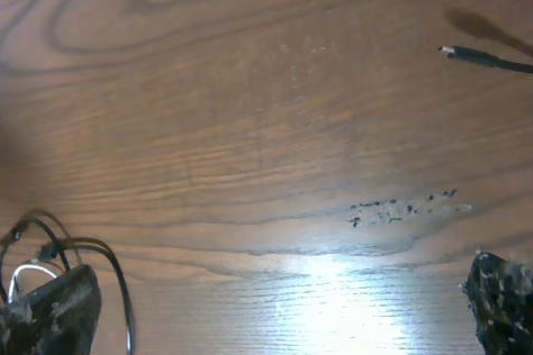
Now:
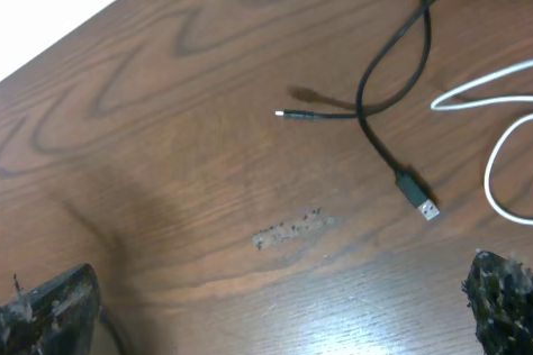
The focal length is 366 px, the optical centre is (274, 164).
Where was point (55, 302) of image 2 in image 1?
on the gripper
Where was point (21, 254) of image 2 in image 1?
[27, 174]
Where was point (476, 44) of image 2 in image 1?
out of view
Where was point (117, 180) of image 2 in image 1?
[163, 103]
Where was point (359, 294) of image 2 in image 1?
hidden
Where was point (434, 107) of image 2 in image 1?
out of view
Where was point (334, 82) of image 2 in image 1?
[524, 15]
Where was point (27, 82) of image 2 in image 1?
out of view
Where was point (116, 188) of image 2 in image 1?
[160, 113]
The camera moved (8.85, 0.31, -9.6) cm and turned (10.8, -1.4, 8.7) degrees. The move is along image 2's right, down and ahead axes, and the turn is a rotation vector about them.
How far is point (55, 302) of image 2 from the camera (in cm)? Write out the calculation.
In image 1: it moves with the camera, so can't triangulate
Depth by eye ≈ 7.6 cm
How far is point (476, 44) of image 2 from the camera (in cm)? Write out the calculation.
In image 1: out of view, so can't triangulate
Depth by eye ≈ 28.1 cm
